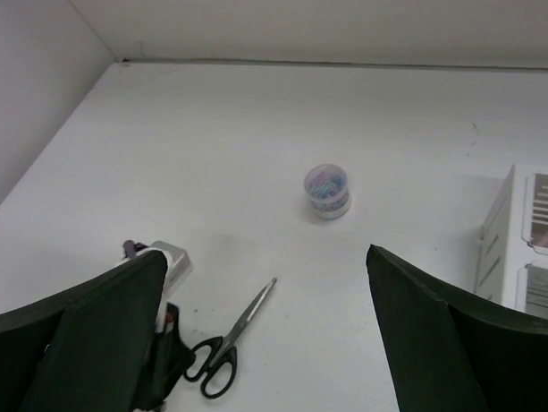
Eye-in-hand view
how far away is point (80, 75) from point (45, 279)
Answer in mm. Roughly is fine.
535 mm

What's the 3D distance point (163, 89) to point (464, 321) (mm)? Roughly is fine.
805 mm

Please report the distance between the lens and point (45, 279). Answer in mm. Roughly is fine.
582 mm

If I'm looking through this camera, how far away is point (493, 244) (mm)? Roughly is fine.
346 mm

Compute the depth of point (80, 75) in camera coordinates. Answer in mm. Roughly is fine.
868 mm

